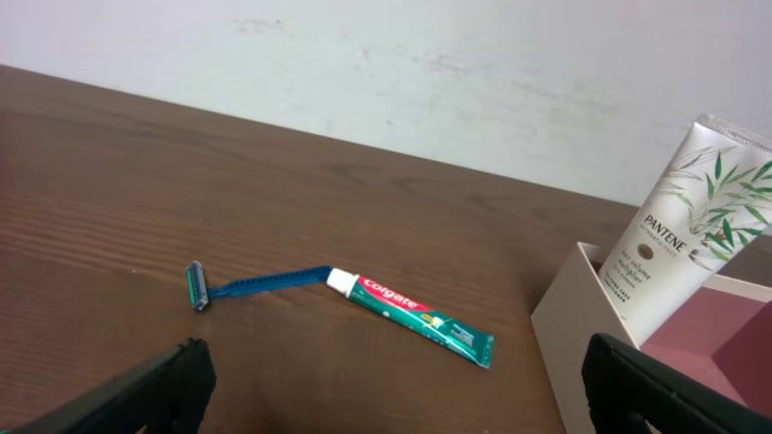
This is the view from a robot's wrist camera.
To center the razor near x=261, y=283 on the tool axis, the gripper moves 10.6 cm left and 11.9 cm down.
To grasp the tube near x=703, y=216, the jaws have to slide right.
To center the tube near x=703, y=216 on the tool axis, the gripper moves 18.9 cm right and 2.9 cm down.
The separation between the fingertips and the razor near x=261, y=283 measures 25.2 cm.
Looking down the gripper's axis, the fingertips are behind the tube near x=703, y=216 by 14.0 cm.
